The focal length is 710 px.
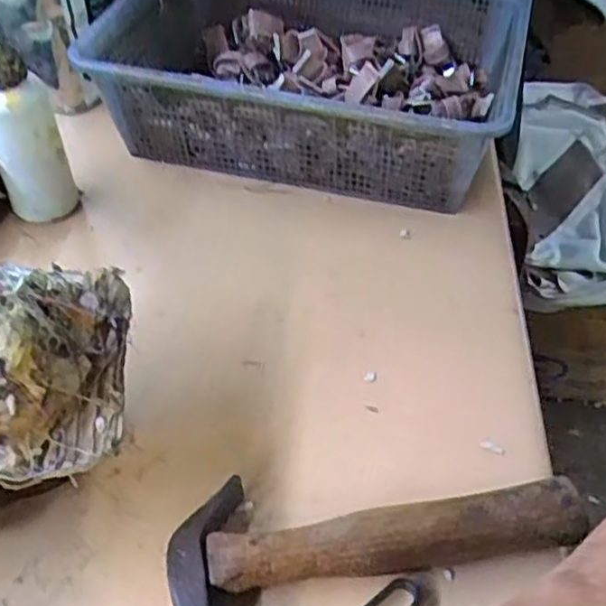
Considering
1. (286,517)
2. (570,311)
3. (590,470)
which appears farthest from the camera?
(590,470)

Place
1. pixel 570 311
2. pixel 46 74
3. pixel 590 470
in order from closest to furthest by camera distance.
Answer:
pixel 46 74 → pixel 570 311 → pixel 590 470

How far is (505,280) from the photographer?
1.580ft

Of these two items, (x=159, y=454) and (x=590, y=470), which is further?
(x=590, y=470)

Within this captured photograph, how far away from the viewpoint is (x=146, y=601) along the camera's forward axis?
335mm

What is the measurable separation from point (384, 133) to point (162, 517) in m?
0.278

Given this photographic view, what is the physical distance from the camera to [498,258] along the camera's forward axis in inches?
19.62

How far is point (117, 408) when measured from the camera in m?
0.322

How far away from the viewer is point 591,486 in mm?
1235

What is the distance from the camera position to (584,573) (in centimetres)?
17.6

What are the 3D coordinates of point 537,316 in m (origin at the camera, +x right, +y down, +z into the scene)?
(0.346, 0.020, 1.038)

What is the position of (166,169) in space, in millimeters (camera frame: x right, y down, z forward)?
(-105, -103, 560)

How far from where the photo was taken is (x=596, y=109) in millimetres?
1184

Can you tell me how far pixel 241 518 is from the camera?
362 millimetres

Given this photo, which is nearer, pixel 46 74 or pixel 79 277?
pixel 79 277

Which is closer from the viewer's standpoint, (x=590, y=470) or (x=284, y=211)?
(x=284, y=211)

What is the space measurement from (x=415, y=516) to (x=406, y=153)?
252 millimetres

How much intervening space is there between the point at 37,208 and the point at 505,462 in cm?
35.4

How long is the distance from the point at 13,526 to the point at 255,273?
21.3 cm

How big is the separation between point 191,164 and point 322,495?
0.294m

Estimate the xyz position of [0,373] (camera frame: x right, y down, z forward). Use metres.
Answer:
(-0.124, 0.029, 0.296)

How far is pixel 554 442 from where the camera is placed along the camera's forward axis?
126.8 cm

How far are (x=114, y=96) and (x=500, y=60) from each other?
31.1cm
